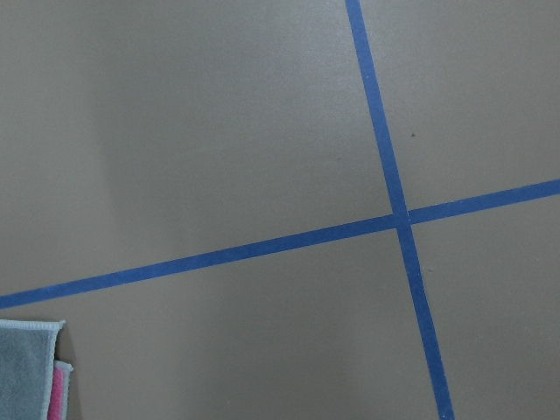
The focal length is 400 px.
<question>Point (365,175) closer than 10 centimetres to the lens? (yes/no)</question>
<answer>No.</answer>
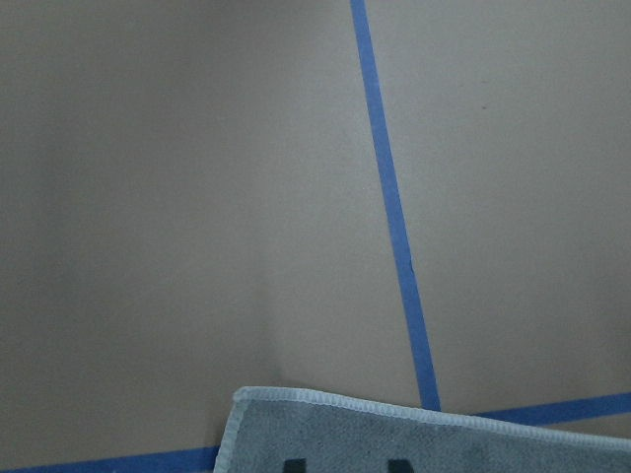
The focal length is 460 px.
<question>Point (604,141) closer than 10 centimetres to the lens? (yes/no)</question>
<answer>No.</answer>
